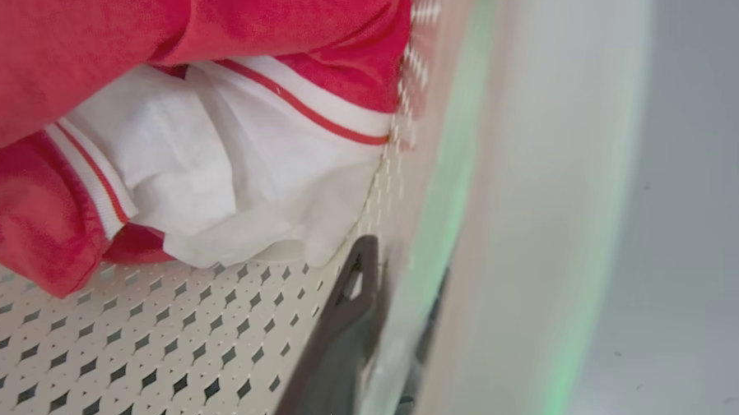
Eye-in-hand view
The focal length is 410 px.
[INFO] distance from camera to the spot at (659,203) (inches): 11.4
[INFO] 3D distance between the spot at (722,32) and the spot at (678,69) (inches): 1.5
[INFO] depth at the spot at (660,193) (inches): 11.4
[INFO] the spot at (709,170) camera depth (inches): 11.3
[INFO] depth reading for the spot at (722,32) (inches): 10.5
[INFO] range to the spot at (715,99) (inches): 11.0
[INFO] the spot at (678,69) distance from viewpoint (inches): 10.8
